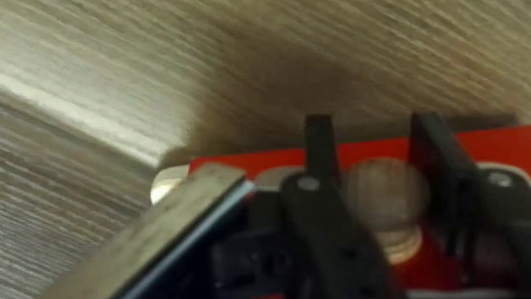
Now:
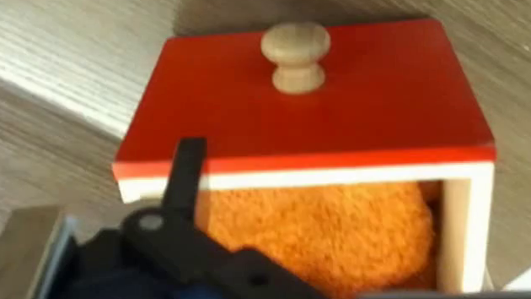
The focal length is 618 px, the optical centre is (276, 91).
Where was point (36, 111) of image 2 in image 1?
out of view
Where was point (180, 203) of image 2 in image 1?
on the gripper
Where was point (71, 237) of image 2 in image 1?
on the gripper
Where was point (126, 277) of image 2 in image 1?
on the gripper
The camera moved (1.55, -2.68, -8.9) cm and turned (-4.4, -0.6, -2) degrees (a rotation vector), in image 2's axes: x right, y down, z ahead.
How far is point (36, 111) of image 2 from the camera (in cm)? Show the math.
Match in image 1: out of view, so can't triangulate
Depth ≈ 29.9 cm
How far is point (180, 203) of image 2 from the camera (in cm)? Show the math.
Match in image 1: it moves with the camera, so can't triangulate
Depth ≈ 12.4 cm
